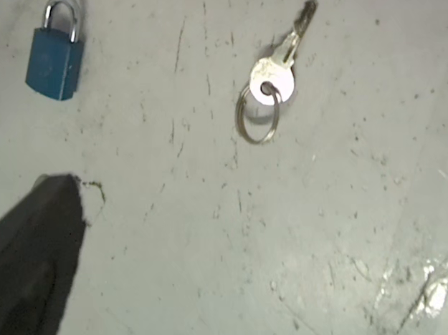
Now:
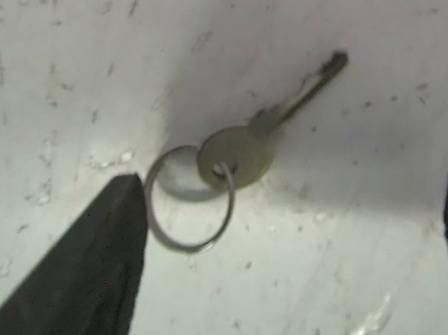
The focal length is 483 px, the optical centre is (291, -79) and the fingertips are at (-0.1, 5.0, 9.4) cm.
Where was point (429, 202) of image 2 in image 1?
out of view
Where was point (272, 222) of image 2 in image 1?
[366, 183]
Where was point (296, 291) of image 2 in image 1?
[389, 237]
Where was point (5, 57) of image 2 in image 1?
[210, 78]
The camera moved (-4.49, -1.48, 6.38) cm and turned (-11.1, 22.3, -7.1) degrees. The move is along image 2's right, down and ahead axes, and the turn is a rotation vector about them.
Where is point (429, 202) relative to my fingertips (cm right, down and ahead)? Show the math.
In image 1: out of view, so can't triangulate
Estimated depth ≈ 10.6 cm
Right of the camera ≈ 3.0 cm
Down from the camera ≈ 5.8 cm
Offset = (right, down, depth) - fingertips = (3.0, 5.8, 10.6) - (-0.1, 5.0, 9.4) = (3.1, 0.8, 1.2) cm
Between the fingers? maybe
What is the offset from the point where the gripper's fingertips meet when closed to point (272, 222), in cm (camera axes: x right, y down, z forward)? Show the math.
In image 1: (366, 183)
Lens distortion: small
Without the rotation = (366, 183) rotated by (11.1, -22.3, 7.1) degrees = (151, 72)
Shift in y = 72 - 222 = -150 px
Pixels from centre = 72 - (-79) = 151 px
Depth = (focal length × move down - pixels from centre × move ahead) / shift = (483 × (-1.48) - 151 × 6.38) / (-150) = (-714.84 - 963.38) / (-150) = -1678.22 / (-150) = 11.2 cm
Right of the camera ≈ -0.4 cm
Down from the camera ≈ 6.6 cm
Offset = (right, down, depth) - fingertips = (-0.4, 6.6, 11.2) - (-0.1, 5.0, 9.4) = (-0.3, 1.6, 1.8) cm
Between the fingers? no
